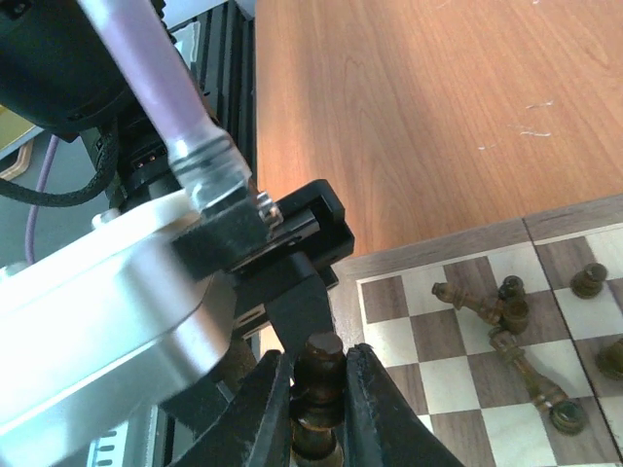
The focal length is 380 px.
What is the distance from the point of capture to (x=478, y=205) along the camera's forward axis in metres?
0.301

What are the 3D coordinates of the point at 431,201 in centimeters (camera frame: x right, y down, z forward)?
(10.0, -2.6, 31.8)

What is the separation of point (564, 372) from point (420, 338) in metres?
0.081

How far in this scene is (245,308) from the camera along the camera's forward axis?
119 millimetres

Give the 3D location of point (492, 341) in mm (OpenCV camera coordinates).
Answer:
(107, 65, 225)

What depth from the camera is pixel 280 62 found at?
476 millimetres

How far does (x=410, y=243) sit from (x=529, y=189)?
0.099 meters

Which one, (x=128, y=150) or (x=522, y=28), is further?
(x=522, y=28)

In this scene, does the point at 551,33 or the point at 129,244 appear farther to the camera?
the point at 551,33

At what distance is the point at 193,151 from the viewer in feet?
0.236

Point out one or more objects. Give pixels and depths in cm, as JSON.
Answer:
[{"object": "board", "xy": [437, 257], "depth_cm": 27.0}]

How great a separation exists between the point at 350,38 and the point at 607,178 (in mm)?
308

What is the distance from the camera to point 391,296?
0.270 metres

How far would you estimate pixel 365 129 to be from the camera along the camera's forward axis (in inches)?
14.89

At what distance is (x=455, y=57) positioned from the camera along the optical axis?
14.79 inches

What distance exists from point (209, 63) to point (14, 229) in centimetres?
36.9

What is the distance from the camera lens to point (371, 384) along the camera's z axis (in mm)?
68

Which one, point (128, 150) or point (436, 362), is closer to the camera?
point (128, 150)
